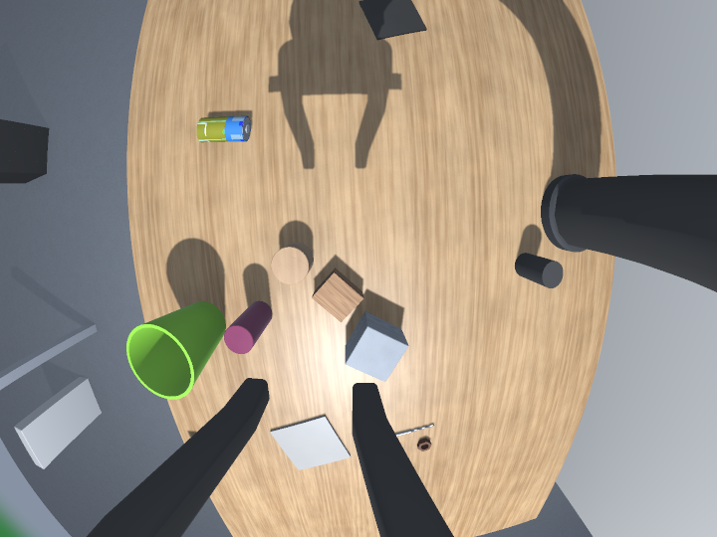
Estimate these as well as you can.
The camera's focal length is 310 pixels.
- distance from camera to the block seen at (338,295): 11.3 inches
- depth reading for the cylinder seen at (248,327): 9.7 inches
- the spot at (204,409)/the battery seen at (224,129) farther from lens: the spot at (204,409)
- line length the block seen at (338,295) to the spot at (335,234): 2.4 inches
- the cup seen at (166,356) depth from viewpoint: 10.2 inches
